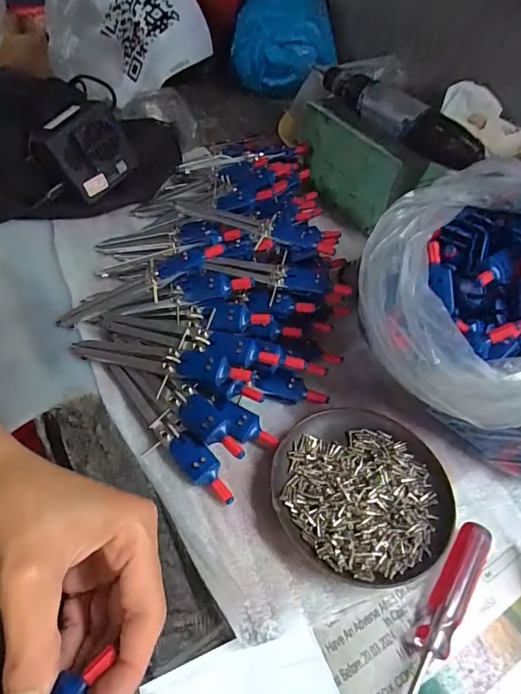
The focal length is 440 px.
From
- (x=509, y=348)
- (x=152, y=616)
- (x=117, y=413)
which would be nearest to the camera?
(x=152, y=616)

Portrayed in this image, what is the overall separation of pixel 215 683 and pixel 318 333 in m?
0.249

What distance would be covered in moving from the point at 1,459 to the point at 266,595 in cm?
16.4

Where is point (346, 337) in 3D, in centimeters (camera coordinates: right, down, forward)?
(7.7, -0.8, 39.3)

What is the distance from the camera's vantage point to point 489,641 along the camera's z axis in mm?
255

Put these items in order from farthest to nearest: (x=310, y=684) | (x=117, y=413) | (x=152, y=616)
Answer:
1. (x=117, y=413)
2. (x=310, y=684)
3. (x=152, y=616)

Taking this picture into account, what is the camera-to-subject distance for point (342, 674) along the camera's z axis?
0.240 metres

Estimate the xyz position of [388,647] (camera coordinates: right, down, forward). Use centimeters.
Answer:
(7.2, 16.9, 24.9)

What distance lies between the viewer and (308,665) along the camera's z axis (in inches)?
9.41

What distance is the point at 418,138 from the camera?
1.383 feet

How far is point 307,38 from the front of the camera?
0.682 meters

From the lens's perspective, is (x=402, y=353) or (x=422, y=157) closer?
(x=402, y=353)

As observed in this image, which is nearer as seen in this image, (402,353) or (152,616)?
(152,616)

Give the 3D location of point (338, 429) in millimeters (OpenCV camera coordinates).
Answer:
(58, 60, 325)

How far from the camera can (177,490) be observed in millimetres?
295

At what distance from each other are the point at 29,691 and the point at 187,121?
24.81 inches

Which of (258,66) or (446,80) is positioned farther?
(258,66)

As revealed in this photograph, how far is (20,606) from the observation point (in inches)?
6.94

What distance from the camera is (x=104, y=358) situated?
0.348 meters

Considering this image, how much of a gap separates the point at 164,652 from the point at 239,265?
11.04 inches

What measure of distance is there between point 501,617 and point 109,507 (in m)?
0.238

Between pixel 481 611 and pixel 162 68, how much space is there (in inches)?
29.70

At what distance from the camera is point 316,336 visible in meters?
0.376
